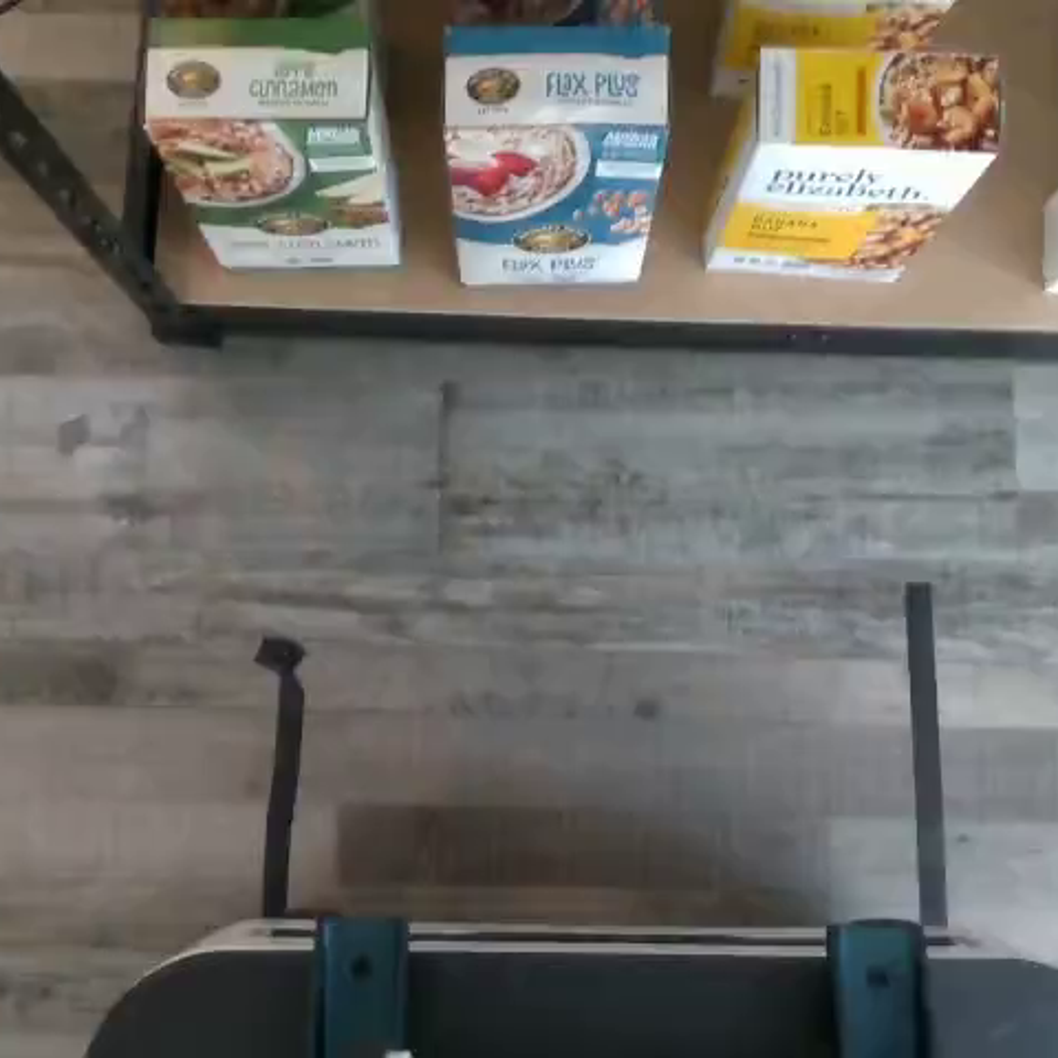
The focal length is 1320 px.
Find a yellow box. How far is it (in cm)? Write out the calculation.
Pixel: (858, 148)
Endpoints: (725, 154), (982, 172)
Apparent size = √((982 − 725)² + (172 − 154)²) = 258 px
Real size ≈ 14.7 cm
Depth = focal length × real size ÷ apparent size = 1320 × 14.7 ÷ 258 = 75.2 cm
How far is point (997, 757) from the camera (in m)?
0.947
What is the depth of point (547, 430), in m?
0.988
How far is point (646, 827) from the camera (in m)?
0.947
